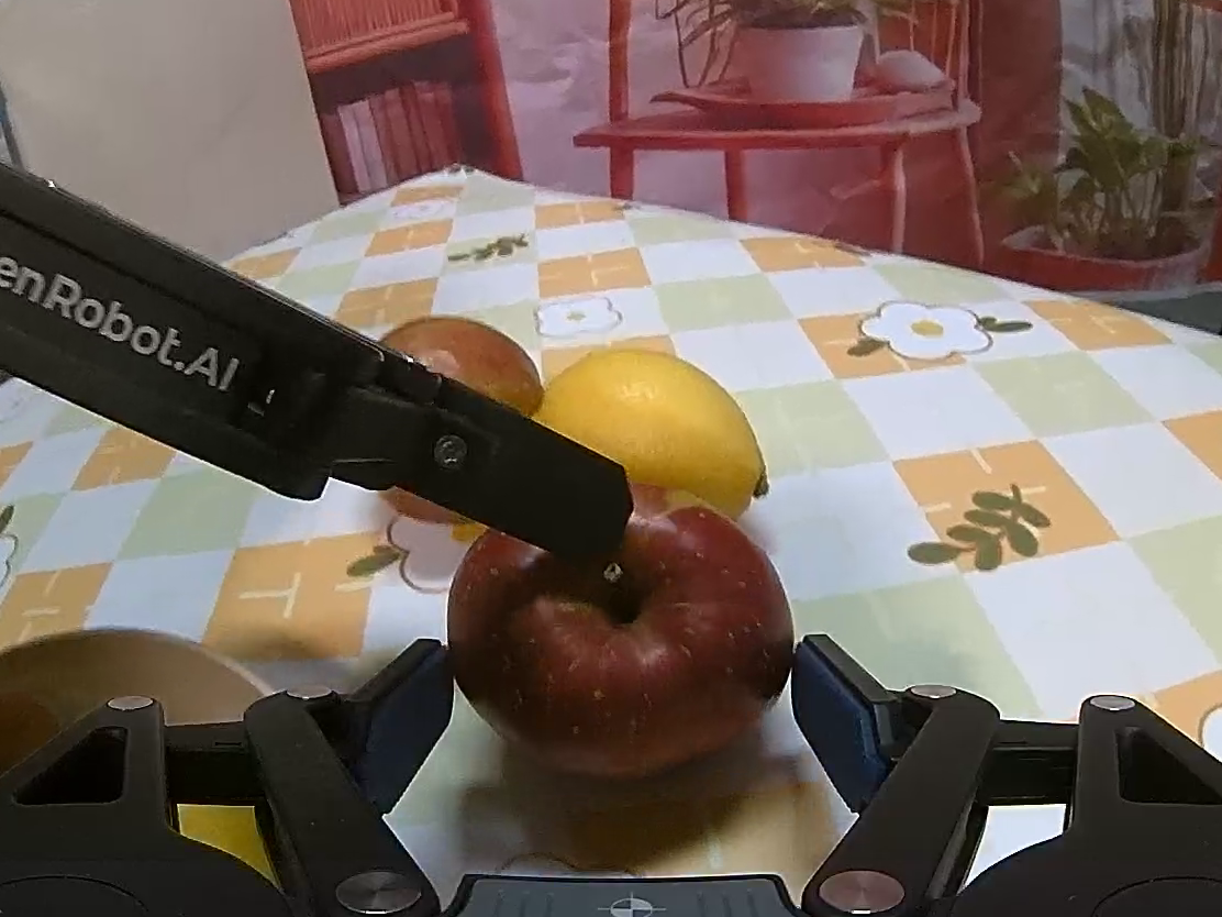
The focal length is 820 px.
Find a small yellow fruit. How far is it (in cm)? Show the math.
Location: (656, 412)
Edge pixels: (571, 364), (763, 488)
Span in pixels = sqrt((763 - 571)^2 + (488 - 364)^2) = 229 px
Actual span: about 6.2 cm
Depth = focal length * actual span / span in pixels = 820 * 6.2 / 229 = 22.2 cm
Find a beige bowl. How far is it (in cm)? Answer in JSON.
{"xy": [76, 671], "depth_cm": 18.5}
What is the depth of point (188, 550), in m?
0.26
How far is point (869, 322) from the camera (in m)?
0.34
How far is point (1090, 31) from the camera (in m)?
0.76
